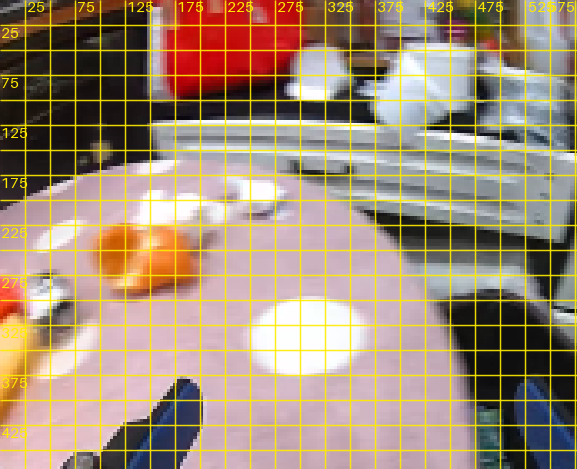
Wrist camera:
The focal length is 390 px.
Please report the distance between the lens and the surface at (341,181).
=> ~62.8 centimeters
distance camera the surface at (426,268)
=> ~64.4 centimeters
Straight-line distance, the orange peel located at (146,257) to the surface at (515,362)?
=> ~48.8 centimeters
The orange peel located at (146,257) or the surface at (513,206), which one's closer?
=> the orange peel located at (146,257)
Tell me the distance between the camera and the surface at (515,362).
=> ~46.2 centimeters
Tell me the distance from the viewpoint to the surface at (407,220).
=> ~79.7 centimeters
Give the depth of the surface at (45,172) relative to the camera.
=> ~113.7 centimeters
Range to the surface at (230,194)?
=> ~42.4 centimeters
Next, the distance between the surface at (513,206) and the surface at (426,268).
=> ~19.5 centimeters
